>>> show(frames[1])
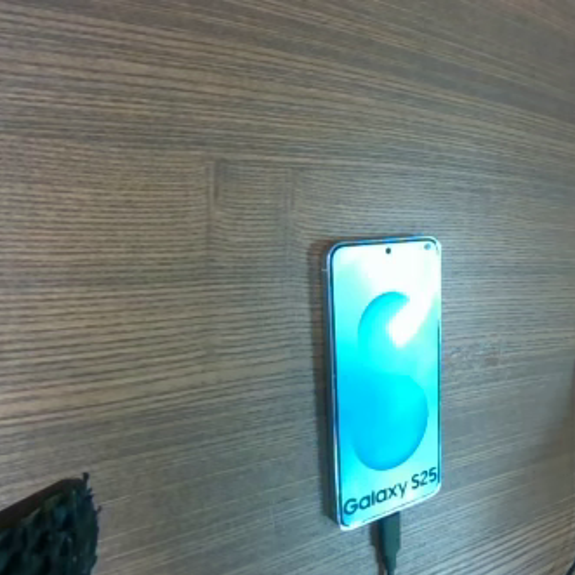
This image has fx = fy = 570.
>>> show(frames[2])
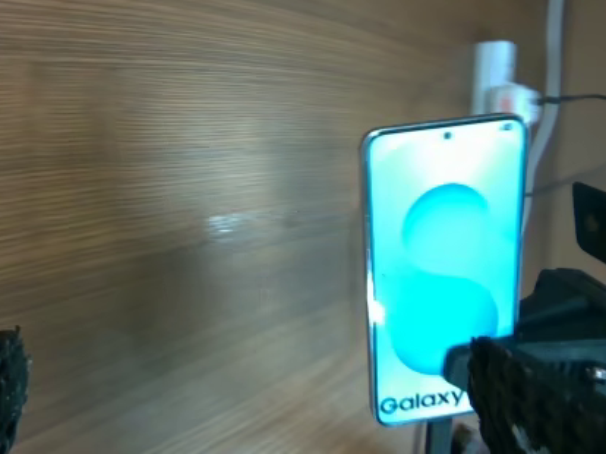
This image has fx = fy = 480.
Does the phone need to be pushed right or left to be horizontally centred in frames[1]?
left
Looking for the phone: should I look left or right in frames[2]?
right
